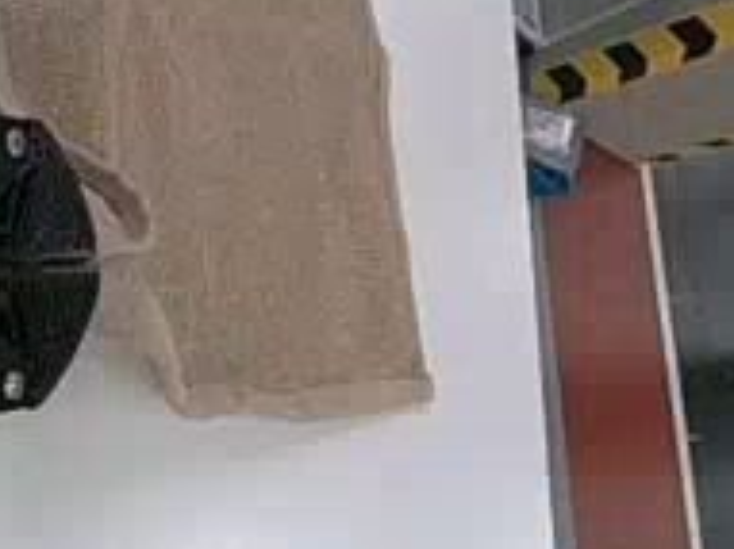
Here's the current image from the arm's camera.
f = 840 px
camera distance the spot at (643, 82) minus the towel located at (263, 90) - 79.6 inches.
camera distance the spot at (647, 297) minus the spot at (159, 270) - 103.9 inches.
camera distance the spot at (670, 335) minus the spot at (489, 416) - 100.9 inches.
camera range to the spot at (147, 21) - 14.3 inches.
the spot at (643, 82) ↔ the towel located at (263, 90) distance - 88.6 inches.
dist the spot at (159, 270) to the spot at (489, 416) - 9.7 inches.
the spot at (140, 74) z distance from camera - 13.9 inches.
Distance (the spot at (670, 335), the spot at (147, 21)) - 117.7 inches.
